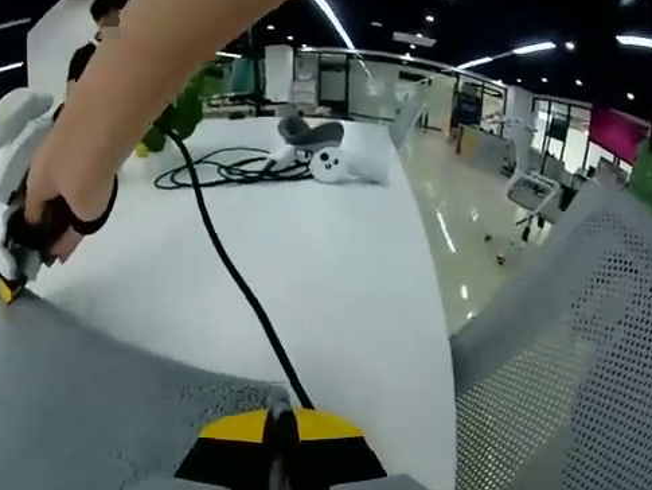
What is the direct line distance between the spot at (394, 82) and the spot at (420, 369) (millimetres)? 6818 millimetres
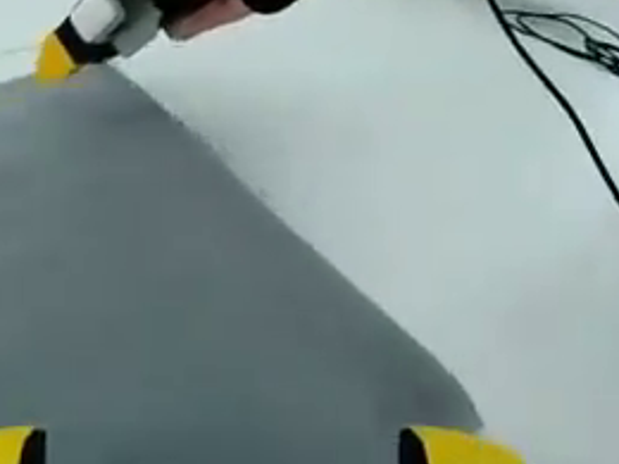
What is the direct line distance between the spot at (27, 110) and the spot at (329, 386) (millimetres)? 265 millimetres
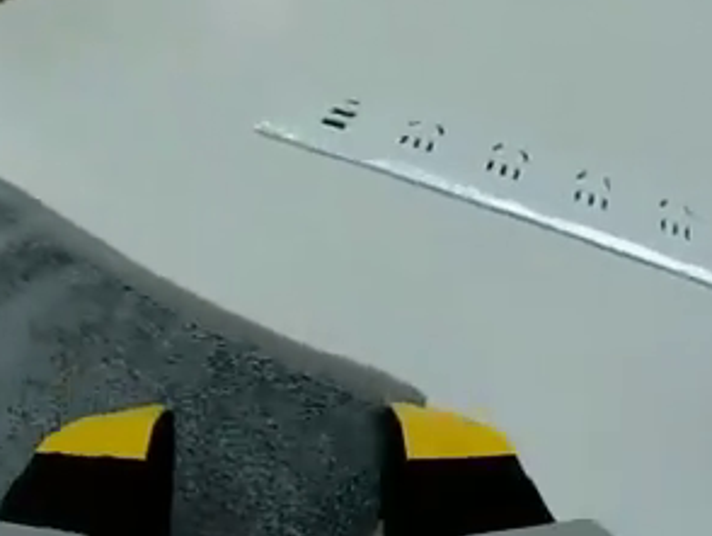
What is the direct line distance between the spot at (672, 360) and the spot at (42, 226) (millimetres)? 262 millimetres
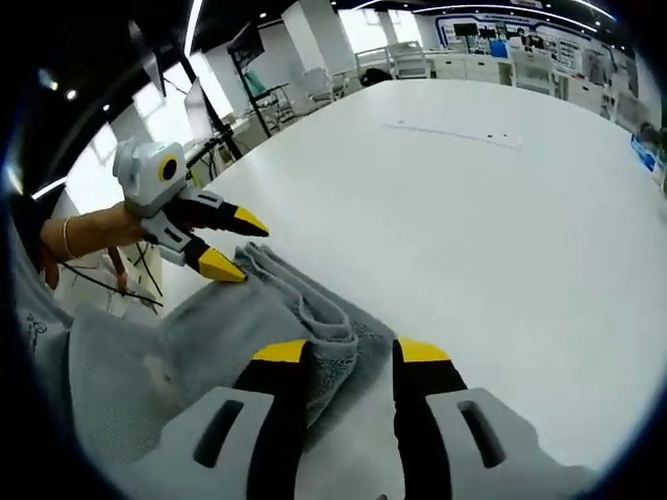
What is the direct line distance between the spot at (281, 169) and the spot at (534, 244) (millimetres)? 458 millimetres
